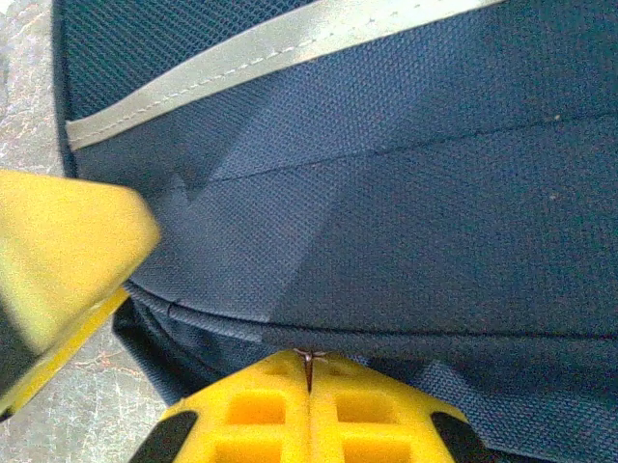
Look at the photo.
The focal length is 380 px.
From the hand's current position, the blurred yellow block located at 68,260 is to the left.
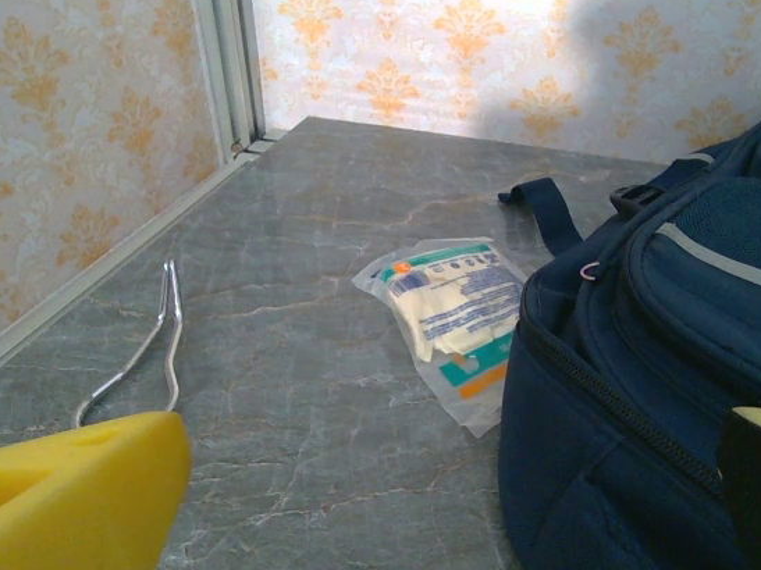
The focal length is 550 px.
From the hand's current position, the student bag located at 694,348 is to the right.
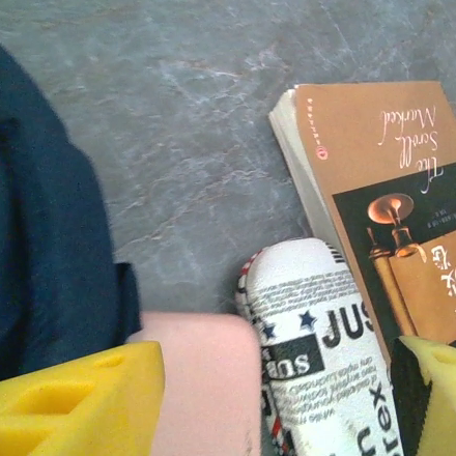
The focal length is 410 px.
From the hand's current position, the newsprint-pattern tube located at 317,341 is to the right.
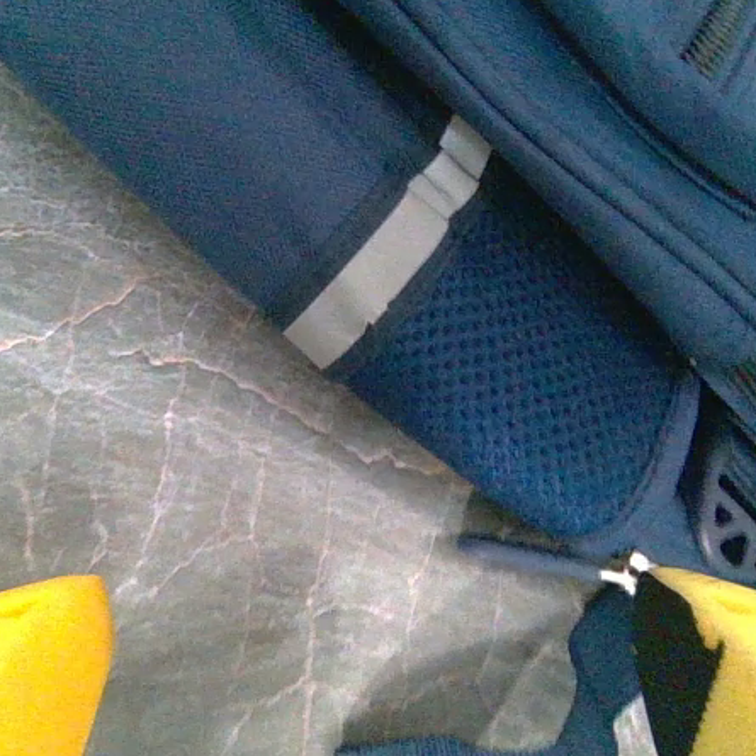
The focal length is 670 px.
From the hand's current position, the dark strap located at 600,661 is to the right.
